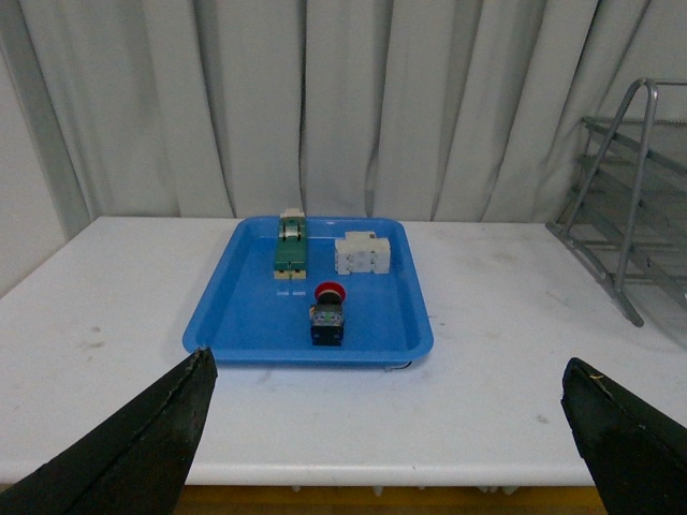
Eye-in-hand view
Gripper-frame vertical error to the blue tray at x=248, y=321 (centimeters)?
25.3 down

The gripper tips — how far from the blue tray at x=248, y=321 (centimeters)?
44.2

